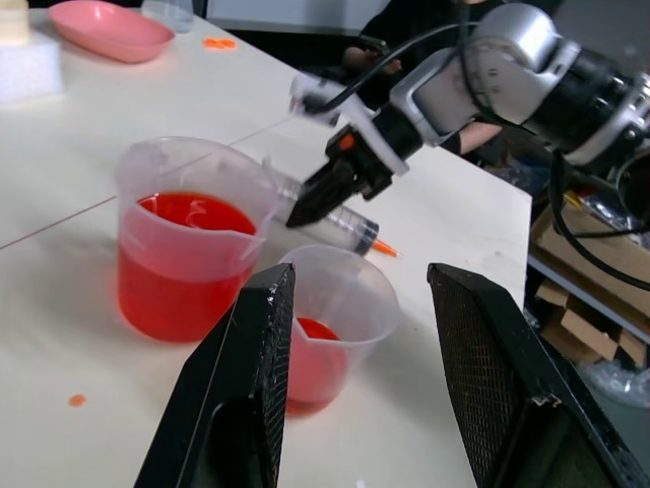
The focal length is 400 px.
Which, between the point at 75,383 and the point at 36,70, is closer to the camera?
the point at 75,383

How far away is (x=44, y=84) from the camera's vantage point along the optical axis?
1.399 feet

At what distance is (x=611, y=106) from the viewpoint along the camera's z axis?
25.2 centimetres

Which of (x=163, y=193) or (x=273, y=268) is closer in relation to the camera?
(x=273, y=268)

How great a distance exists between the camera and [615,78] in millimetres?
254

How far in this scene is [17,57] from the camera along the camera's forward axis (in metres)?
0.393

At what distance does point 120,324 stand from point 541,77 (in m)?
0.322

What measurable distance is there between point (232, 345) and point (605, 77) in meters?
0.296

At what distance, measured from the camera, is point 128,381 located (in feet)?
0.804

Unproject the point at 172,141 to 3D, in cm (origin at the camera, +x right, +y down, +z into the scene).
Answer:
(-10.0, -6.8, 26.4)

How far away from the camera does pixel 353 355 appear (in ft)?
0.764

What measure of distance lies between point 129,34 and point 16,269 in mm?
479

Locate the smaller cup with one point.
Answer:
[340, 305]

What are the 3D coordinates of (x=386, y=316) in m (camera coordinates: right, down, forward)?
(0.039, 0.045, 0.250)

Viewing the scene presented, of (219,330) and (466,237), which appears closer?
(219,330)

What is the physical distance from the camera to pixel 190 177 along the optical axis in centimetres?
28.5

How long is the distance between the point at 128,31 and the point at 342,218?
491 mm

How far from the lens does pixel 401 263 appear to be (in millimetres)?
422
